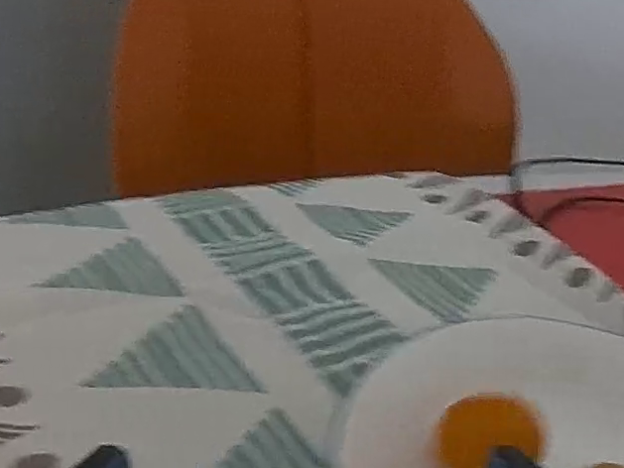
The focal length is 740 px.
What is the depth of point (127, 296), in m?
0.374
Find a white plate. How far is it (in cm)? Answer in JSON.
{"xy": [613, 402], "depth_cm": 31.8}
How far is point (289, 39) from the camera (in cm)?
75.1
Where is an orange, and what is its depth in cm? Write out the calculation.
Position in the image: (475, 424)
Edges: (438, 458), (535, 411)
Size in pixels = sqrt((535 - 438)^2 + (458 - 411)^2) = 108 px
True size: about 4.1 cm
Depth = focal length * true size / size in pixels = 740 * 4.1 / 108 = 28.1 cm
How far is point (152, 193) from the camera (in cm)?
64.6
